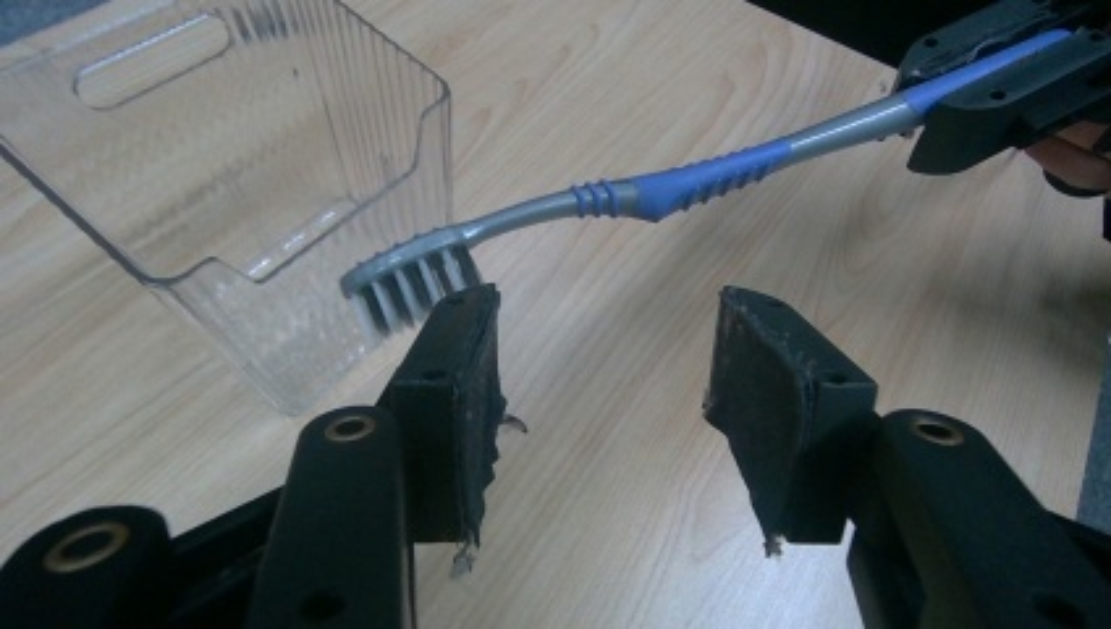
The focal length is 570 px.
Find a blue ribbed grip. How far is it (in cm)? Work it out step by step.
Location: (672, 190)
Opposite edges: (636, 201), (778, 164)
Size in the image = √((778 − 636)² + (201 − 164)²) = 147 px
Physical size ≈ 3.5 cm
Depth = focal length × physical size / size in the image = 570 × 3.5 / 147 = 13.6 cm
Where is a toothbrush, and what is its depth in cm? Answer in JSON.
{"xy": [415, 273], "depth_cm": 12.5}
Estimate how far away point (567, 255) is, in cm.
29.0
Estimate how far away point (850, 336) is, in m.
0.280
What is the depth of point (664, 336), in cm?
27.1
